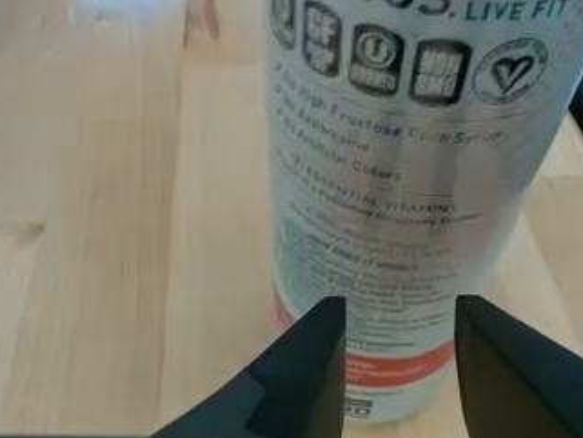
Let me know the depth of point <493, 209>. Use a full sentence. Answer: In camera coordinates, point <493, 209> has a depth of 110 mm.
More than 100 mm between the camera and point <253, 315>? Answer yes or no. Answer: Yes.
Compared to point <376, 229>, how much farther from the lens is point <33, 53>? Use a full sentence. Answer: Taking point <376, 229> as the reference, point <33, 53> is farther away by 187 mm.
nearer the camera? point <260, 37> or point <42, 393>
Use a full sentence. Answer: Of point <260, 37> and point <42, 393>, the lower depth value goes to point <42, 393>.
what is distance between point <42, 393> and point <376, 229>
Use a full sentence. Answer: The estimated distance from point <376, 229> to point <42, 393> is 128 mm.
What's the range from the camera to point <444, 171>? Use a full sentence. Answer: The estimated depth of point <444, 171> from the camera is 100 mm.
